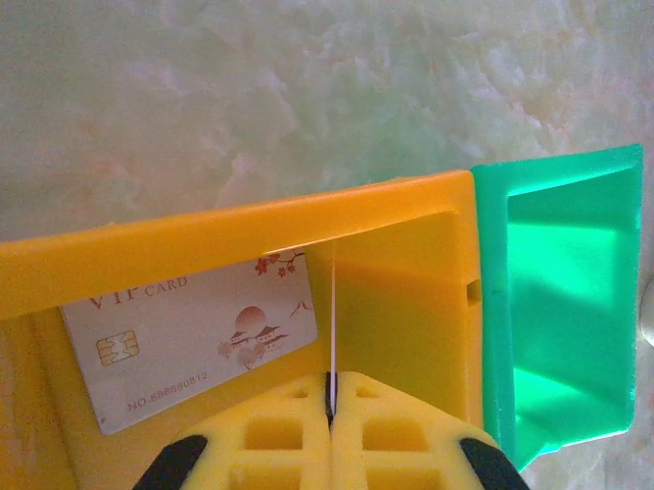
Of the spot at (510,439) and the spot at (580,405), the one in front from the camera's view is the spot at (510,439).
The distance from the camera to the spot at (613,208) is 7.2 inches.
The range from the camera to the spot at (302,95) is 6.5 inches.
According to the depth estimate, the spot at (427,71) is 8.1 inches from the camera.
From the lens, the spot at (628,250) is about 7.2 inches away.
